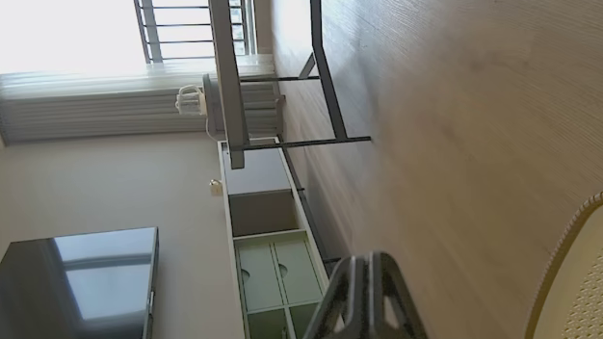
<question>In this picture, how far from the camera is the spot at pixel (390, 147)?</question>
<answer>1.42 meters</answer>
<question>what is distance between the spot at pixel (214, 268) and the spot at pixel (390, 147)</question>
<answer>1.45 meters</answer>
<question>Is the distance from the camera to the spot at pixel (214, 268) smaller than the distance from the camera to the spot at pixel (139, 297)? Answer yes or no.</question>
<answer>No</answer>
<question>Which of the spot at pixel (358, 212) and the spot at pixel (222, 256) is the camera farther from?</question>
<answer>The spot at pixel (222, 256)</answer>
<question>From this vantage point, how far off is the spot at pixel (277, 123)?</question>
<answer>3.76 meters</answer>
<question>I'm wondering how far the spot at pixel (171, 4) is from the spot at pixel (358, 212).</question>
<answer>2.68 meters</answer>
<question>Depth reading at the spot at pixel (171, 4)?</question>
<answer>3.79 meters</answer>
